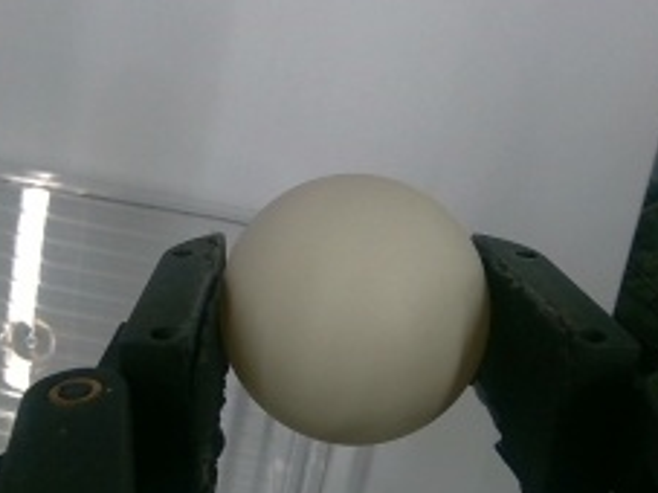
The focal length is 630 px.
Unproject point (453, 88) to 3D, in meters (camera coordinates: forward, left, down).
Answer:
(0.277, -0.054, -0.069)

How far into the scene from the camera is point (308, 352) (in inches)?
2.99

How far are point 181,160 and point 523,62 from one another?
0.155 metres

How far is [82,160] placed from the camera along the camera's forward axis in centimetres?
27.1

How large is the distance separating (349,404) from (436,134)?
0.219 m

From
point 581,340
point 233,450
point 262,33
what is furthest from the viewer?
point 233,450

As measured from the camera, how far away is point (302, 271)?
0.255 ft

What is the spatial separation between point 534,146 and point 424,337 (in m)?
0.227

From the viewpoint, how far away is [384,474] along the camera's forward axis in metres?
0.308

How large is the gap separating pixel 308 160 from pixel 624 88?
0.141m

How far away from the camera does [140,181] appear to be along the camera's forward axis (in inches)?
10.79

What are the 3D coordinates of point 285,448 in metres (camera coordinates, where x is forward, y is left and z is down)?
(0.301, 0.021, 0.097)

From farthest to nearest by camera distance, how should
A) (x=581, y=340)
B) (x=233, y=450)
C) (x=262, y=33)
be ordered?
1. (x=233, y=450)
2. (x=262, y=33)
3. (x=581, y=340)

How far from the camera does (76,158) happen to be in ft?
0.888

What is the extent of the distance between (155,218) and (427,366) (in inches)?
8.63

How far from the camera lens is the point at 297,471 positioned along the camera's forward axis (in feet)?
0.999

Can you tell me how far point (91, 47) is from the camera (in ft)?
0.865

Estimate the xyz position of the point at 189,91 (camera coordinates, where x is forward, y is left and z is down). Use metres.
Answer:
(0.269, 0.061, -0.067)

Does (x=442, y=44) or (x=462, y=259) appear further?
(x=442, y=44)

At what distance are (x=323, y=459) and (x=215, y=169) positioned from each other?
14.8 centimetres

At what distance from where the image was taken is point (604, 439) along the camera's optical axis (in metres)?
0.067

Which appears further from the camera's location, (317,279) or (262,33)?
(262,33)

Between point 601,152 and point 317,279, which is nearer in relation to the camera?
point 317,279
